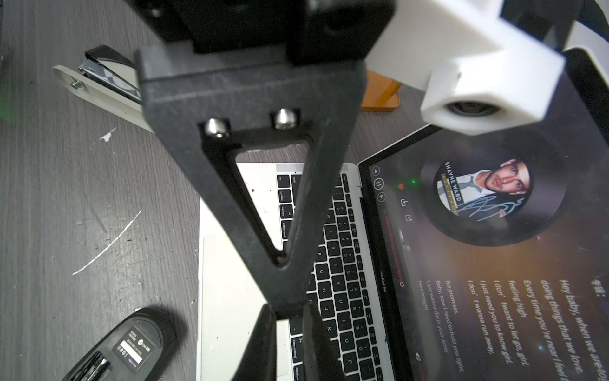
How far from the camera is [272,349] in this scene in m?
0.069

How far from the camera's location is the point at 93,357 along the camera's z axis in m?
0.175

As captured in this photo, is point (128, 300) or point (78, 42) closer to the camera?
point (128, 300)

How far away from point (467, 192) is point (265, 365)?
0.746 feet

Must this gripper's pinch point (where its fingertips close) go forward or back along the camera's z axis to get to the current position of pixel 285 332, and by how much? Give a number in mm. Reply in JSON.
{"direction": "back", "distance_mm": 21}

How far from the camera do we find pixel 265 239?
0.079 meters

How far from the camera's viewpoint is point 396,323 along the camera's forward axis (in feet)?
0.810

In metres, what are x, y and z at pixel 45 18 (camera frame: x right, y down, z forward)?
(-0.316, -0.208, 0.272)

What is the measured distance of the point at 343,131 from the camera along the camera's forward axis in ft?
0.202

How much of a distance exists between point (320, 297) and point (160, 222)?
0.647ft

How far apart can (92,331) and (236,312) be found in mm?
128

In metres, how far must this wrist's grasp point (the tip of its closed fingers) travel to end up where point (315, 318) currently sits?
0.017

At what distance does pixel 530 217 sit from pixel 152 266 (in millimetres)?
341

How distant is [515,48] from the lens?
6.2cm

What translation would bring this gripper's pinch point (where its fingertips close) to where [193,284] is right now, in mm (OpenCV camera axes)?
(-106, 40, 130)

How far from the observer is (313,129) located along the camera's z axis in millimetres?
61

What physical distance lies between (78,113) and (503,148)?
439 mm

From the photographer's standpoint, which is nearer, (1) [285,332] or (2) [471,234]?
(1) [285,332]

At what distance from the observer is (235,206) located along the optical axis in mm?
68

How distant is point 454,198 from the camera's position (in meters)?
0.210

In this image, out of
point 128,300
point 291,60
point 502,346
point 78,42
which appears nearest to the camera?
point 291,60

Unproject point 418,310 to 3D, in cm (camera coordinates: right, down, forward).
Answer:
(13.5, 11.8, 22.9)

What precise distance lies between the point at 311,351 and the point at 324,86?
7.4 cm

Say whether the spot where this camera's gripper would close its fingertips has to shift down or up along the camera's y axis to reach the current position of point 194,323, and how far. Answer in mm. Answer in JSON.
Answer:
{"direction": "down", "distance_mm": 72}

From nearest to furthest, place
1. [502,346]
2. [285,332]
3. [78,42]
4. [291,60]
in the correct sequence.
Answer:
[291,60] < [285,332] < [502,346] < [78,42]

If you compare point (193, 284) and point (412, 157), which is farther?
point (412, 157)

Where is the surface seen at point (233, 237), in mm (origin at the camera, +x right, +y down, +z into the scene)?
(-20, 14, 72)
